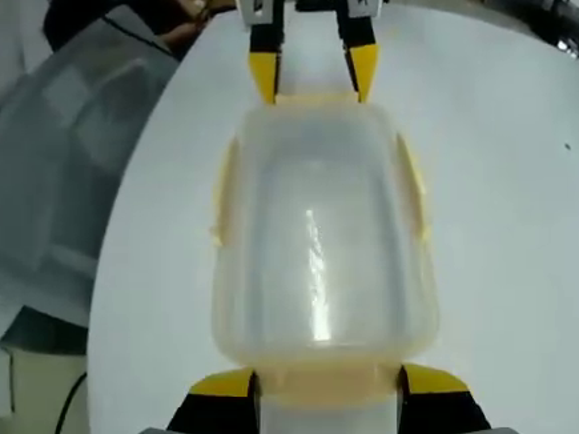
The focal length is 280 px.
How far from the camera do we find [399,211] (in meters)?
0.21

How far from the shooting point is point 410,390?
75 mm

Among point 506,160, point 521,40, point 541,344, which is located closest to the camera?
point 541,344

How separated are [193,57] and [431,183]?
1.412 ft

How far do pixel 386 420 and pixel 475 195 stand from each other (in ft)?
0.69

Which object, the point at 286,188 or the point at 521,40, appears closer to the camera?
the point at 286,188

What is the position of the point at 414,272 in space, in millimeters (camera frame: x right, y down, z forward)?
(89, 40, 186)

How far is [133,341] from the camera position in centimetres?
19.3

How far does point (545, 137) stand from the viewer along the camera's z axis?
258mm

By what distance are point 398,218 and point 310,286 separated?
86 millimetres

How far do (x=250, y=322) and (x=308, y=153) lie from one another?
14.8 cm

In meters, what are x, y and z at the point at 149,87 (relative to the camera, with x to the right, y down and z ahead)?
(-0.234, -0.212, 0.387)

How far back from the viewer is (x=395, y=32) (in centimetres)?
40.8

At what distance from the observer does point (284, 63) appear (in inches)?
14.25

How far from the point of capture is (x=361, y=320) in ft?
0.55

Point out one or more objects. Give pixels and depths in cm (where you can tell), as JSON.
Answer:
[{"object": "grey mesh office chair", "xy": [29, 200]}, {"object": "yellow end latch", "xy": [325, 381], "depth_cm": 10.2}, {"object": "clear plastic food container", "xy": [318, 246]}]

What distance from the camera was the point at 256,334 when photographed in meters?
0.17

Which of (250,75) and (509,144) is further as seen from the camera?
(250,75)
